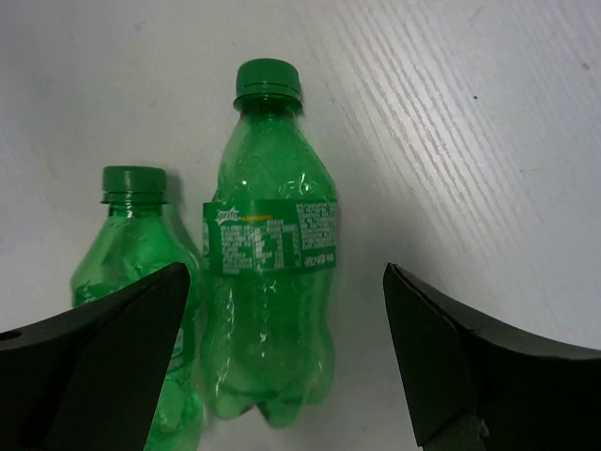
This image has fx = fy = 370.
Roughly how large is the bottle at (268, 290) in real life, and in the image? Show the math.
Actual span: about 15.6 cm
Edges: (266, 419), (273, 59)
Span in pixels = sqrt((273 - 266)^2 + (419 - 59)^2) = 360 px
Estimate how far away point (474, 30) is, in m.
0.17
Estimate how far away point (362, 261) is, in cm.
19.3
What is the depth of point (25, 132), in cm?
22.6
